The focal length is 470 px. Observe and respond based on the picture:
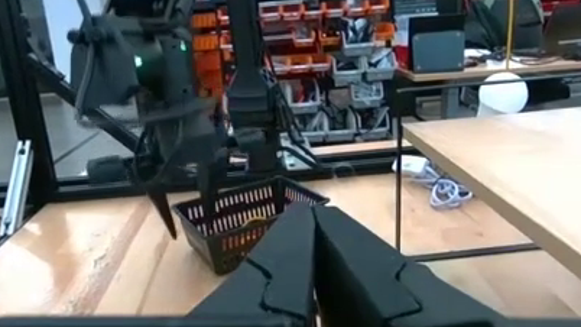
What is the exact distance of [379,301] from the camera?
6.4cm

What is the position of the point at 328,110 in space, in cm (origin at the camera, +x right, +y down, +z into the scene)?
(18.7, -26.5, 234.6)

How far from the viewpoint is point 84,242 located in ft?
1.925

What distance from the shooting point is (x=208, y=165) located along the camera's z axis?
1.599 feet

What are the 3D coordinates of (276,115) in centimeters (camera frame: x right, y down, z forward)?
(-2.3, -7.5, 72.4)

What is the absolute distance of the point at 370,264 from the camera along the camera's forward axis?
0.075 metres

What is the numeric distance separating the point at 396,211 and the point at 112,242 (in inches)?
13.78

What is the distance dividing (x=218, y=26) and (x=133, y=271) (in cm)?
202.9

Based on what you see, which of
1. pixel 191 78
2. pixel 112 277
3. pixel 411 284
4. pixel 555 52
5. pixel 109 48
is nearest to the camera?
pixel 411 284

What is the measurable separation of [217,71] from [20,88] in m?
1.830

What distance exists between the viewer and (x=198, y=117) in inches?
17.37

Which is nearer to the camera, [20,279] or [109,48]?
[109,48]

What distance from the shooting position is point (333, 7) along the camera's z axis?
2.137 metres

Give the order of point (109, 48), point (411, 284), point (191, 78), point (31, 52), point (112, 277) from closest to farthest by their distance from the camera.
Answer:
1. point (411, 284)
2. point (109, 48)
3. point (191, 78)
4. point (112, 277)
5. point (31, 52)

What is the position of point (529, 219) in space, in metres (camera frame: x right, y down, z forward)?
(0.123, 0.028, 0.249)

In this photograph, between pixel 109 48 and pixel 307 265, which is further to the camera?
pixel 109 48

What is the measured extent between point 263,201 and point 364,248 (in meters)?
0.528

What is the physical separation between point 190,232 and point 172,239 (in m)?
0.061

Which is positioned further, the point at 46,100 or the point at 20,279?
the point at 46,100

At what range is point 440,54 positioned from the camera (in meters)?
2.155

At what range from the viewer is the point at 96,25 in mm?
380

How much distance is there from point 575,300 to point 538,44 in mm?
2519

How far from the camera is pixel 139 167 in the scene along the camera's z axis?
1.515 feet
